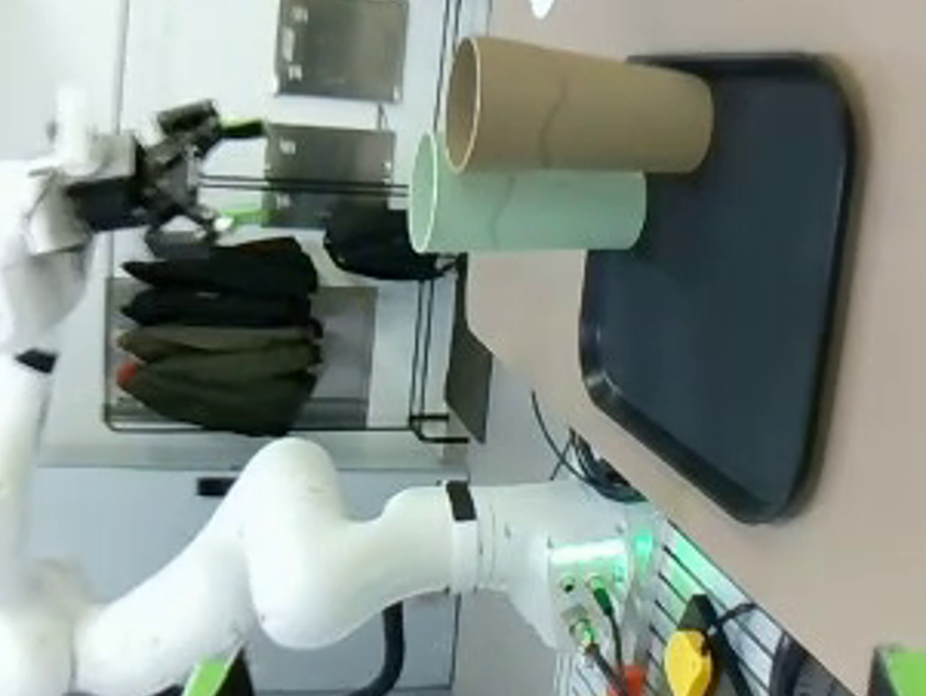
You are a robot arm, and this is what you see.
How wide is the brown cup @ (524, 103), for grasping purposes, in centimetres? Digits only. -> 6.7
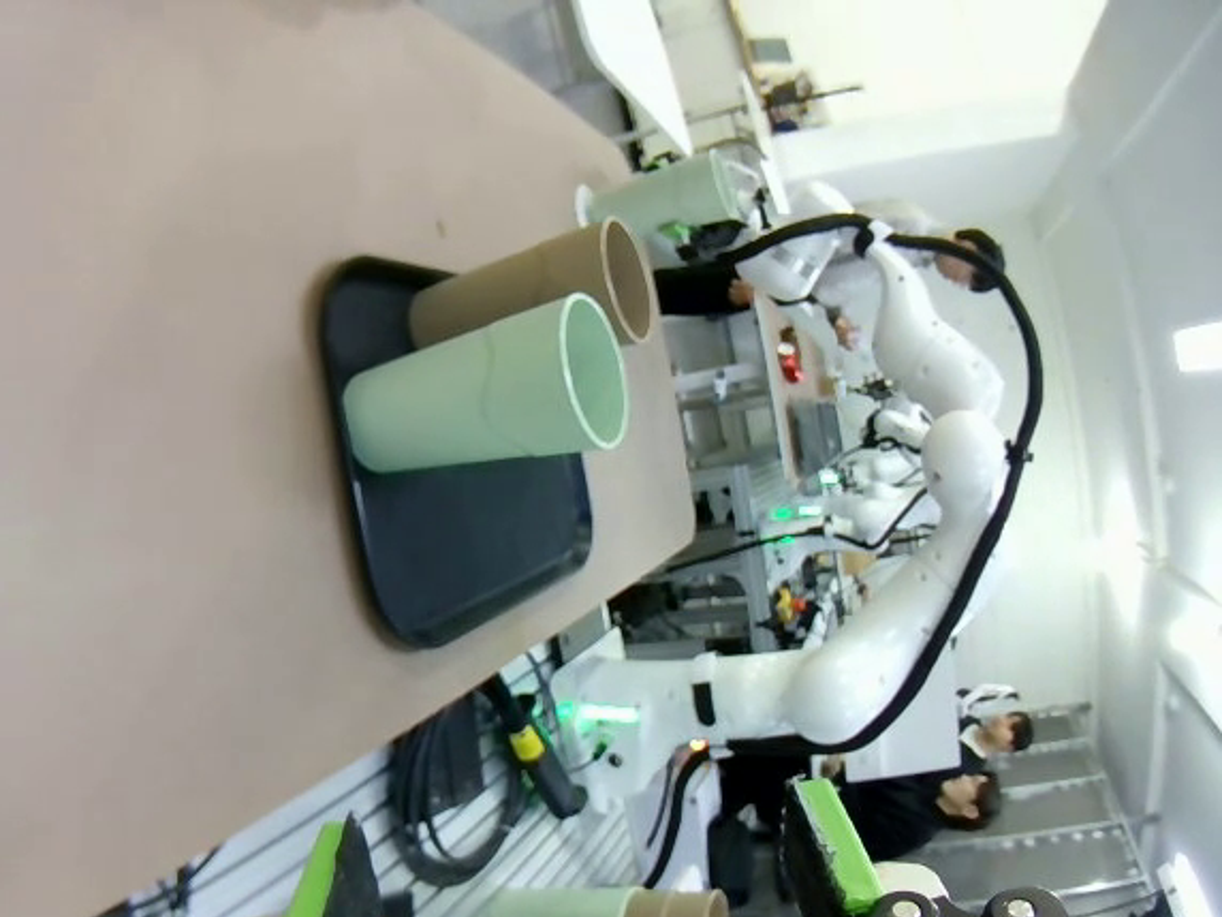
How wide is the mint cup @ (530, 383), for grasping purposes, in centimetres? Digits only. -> 7.3
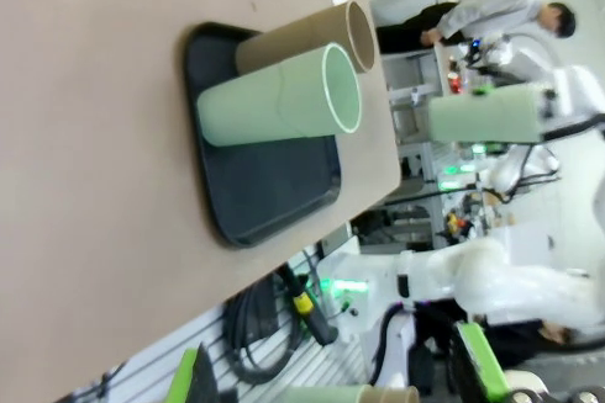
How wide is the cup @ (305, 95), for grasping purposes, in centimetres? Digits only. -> 7.1
